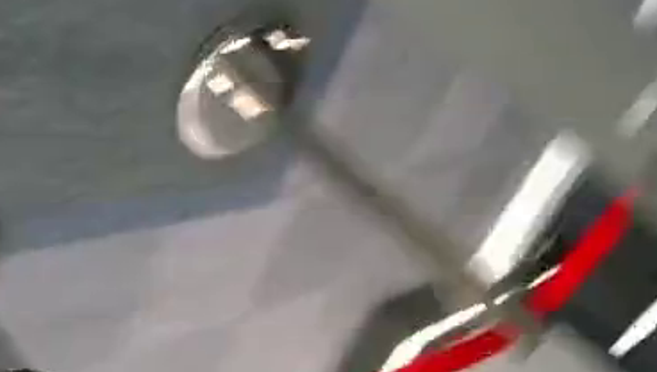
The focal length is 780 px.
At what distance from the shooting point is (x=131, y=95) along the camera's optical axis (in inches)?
64.73

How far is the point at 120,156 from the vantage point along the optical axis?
68.27 inches

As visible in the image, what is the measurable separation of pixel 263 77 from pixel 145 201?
16.40 inches

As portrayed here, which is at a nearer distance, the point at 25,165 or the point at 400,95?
the point at 25,165

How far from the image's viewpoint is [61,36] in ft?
4.713

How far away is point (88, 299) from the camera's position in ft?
6.433

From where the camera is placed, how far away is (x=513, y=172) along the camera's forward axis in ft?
11.305

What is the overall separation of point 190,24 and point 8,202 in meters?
0.518

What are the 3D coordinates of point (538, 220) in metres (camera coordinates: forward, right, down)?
(3.755, 1.033, 0.175)

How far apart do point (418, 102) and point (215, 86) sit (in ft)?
2.923

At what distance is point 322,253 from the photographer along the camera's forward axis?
2.683 metres

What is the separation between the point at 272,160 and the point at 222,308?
0.586m

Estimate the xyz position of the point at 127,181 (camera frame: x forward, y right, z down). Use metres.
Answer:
(1.801, -0.457, -0.006)

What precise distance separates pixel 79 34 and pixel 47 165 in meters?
0.293

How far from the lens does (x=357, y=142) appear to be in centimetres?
238.7

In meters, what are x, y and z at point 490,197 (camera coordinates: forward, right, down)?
(3.458, 0.729, 0.057)

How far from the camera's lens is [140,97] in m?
1.665

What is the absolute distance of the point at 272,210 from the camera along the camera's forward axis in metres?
2.297

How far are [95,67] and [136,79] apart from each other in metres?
0.107
